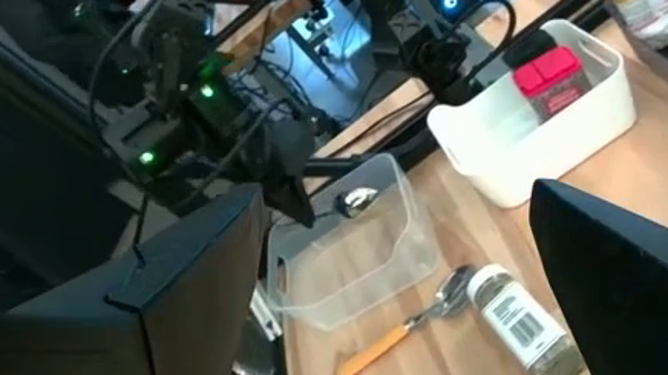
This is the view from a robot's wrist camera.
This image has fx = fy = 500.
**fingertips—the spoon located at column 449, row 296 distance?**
43.3 cm

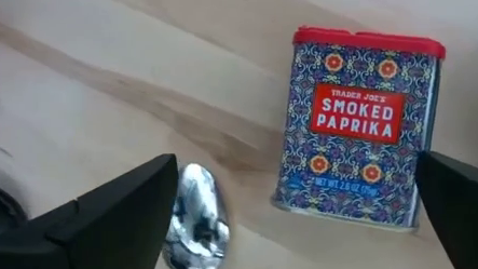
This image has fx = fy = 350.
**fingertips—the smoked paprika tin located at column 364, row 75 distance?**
5.9 cm

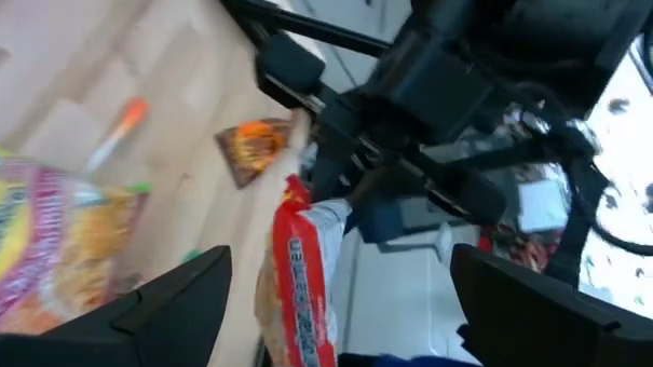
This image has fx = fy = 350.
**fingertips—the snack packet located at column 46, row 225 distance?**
22.1 cm

